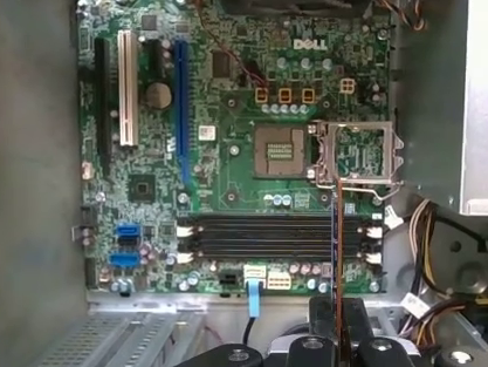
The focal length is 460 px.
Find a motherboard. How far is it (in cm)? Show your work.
Location: (280, 134)
Endpoints: (81, 140), (393, 138)
Span in pixels = √((393 − 81)² + (140 − 138)²) = 312 px
Real span ≈ 24.3 cm
Distance from the camera = focal length × real span / span in pixels = 460 × 24.3 / 312 = 35.8 cm
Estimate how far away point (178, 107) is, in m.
0.353
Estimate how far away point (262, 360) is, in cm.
11.0
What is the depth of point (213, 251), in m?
0.371
